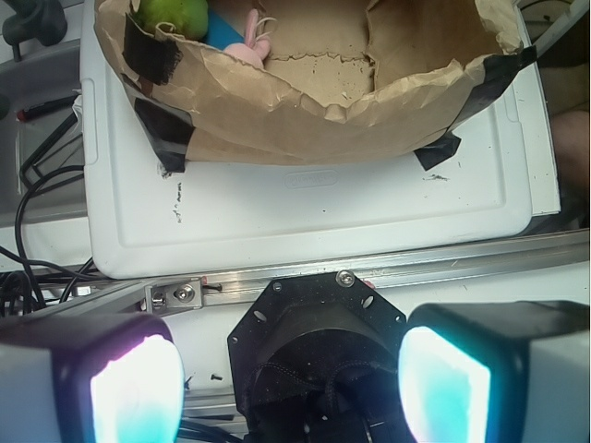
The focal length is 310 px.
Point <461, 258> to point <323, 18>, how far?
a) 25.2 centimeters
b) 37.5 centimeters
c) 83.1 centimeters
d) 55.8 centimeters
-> a
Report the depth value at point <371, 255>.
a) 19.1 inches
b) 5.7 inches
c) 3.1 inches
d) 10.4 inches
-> d
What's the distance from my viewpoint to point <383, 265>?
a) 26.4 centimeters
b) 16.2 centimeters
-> a
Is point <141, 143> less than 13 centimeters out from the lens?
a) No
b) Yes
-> a
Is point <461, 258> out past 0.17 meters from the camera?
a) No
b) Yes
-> b
